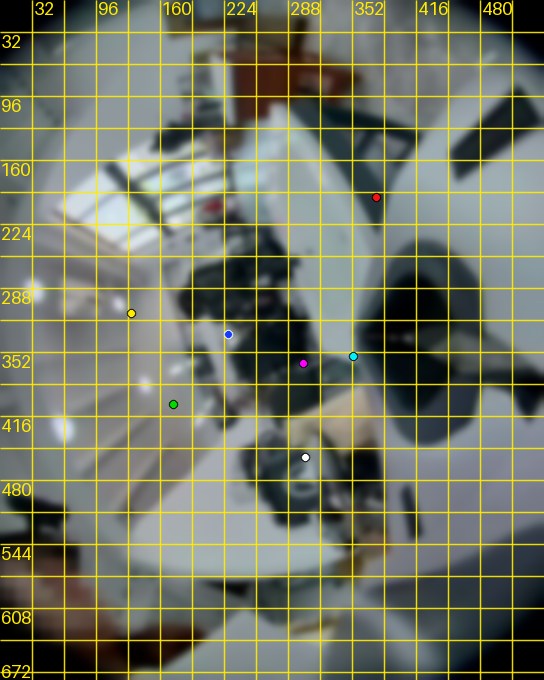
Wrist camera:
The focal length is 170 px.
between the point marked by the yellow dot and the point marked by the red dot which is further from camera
The point marked by the yellow dot

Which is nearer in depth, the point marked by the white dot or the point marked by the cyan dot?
The point marked by the cyan dot

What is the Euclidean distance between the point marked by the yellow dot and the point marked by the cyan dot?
Roughly 7106 mm

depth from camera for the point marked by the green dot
Roughly 5387 mm

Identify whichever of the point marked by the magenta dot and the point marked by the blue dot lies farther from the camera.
The point marked by the blue dot

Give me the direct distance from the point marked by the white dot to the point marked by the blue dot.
Roughly 5460 mm

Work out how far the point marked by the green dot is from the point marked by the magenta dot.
Roughly 5968 mm

